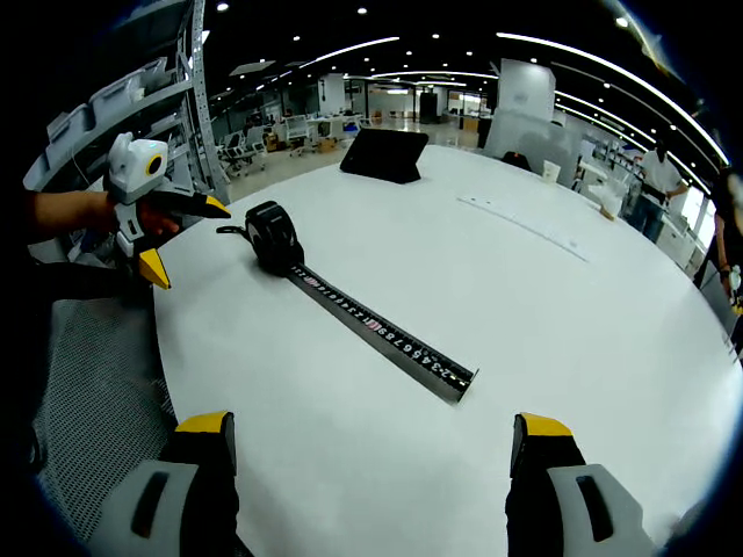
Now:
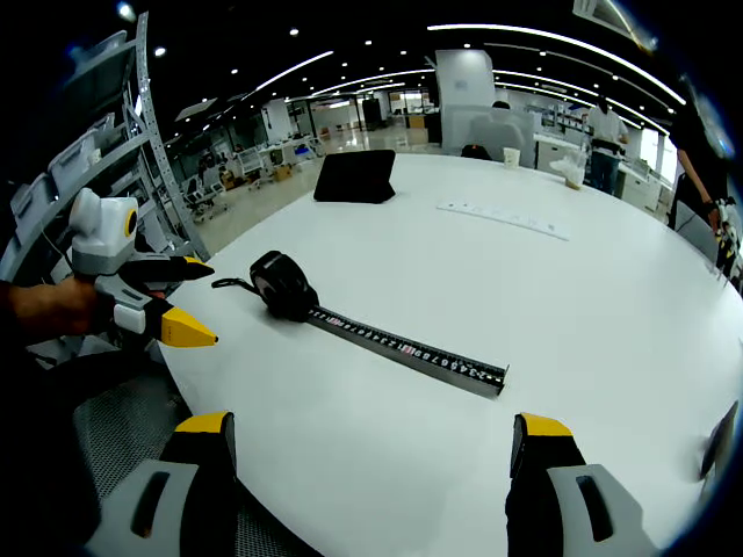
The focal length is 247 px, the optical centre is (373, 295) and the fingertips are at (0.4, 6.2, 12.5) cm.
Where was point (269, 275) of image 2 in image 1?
[259, 222]
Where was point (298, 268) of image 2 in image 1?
[290, 221]
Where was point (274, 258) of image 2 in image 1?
[269, 207]
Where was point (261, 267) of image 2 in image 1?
[255, 214]
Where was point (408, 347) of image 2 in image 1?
[374, 322]
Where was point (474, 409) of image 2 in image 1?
[429, 408]
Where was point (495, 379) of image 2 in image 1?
[459, 381]
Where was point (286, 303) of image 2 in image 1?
[269, 253]
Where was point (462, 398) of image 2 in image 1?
[419, 393]
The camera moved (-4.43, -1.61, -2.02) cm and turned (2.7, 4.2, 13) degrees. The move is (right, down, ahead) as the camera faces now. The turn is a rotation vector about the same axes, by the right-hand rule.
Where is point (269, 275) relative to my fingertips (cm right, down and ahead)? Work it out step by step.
Same point in image 1: (259, 222)
Lens distortion: too large to triangulate
Depth by eye ~ 27.8 cm
Right of the camera ~ -12.5 cm
Down from the camera ~ -2.4 cm
Offset = (right, down, depth) - fingertips = (-12.5, -2.4, 27.8) - (0.4, 6.2, 12.5) = (-12.9, -8.6, 15.3) cm
Between the fingers? no
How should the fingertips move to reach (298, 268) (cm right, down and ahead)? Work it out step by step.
Same point in image 1: (290, 221)
Lens distortion: too large to triangulate
Depth by eye ~ 29.0 cm
Right of the camera ~ -9.1 cm
Down from the camera ~ -3.3 cm
Offset = (right, down, depth) - fingertips = (-9.1, -3.3, 29.0) - (0.4, 6.2, 12.5) = (-9.5, -9.5, 16.5) cm
Between the fingers? no
